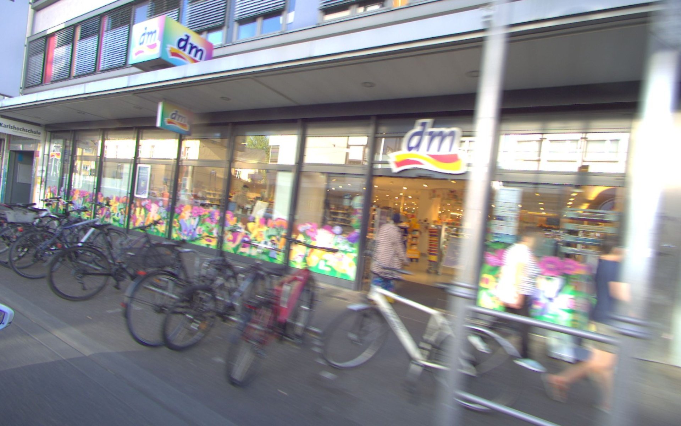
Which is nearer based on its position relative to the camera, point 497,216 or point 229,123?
point 497,216

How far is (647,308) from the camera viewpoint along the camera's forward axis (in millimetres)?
1804

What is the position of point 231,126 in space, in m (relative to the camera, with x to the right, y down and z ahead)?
(-2.67, -2.23, 8.44)

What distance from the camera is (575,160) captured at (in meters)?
6.90

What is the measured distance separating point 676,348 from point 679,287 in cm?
72

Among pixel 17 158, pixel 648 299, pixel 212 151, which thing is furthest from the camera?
pixel 17 158

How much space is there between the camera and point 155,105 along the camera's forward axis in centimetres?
865

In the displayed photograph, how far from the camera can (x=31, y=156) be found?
16.7m

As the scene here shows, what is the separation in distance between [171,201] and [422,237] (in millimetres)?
10432

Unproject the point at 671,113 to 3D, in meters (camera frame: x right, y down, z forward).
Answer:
(1.63, -0.52, 1.73)

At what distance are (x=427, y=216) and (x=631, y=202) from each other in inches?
440

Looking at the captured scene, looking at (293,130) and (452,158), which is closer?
(452,158)

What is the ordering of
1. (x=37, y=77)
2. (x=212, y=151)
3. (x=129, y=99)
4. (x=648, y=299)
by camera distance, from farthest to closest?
(x=37, y=77), (x=212, y=151), (x=129, y=99), (x=648, y=299)

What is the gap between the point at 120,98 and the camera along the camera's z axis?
330 inches

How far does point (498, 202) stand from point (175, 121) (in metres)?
7.14

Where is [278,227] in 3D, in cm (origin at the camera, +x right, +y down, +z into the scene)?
(-137, 11, 761)

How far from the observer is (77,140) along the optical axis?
12696mm

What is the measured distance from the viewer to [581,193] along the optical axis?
16.0ft

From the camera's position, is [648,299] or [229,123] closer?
[648,299]

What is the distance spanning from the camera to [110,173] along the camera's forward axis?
14.7 meters

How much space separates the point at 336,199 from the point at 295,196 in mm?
22747

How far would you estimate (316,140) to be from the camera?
781cm

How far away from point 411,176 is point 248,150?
18.5ft
